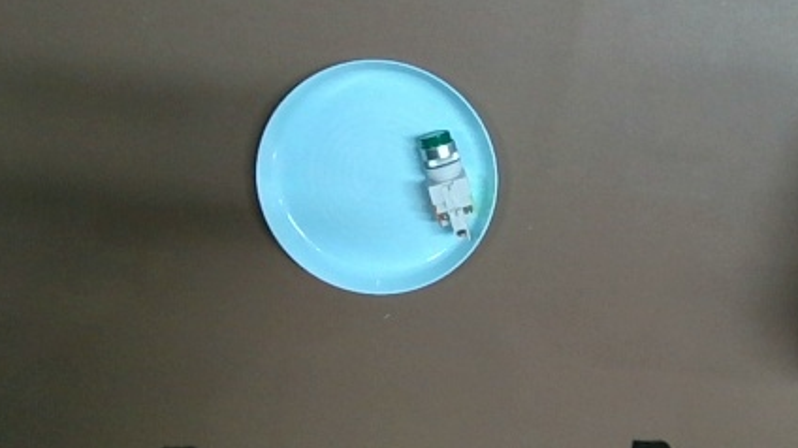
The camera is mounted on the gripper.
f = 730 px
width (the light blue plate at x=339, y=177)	0.186 m
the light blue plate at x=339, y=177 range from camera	0.570 m
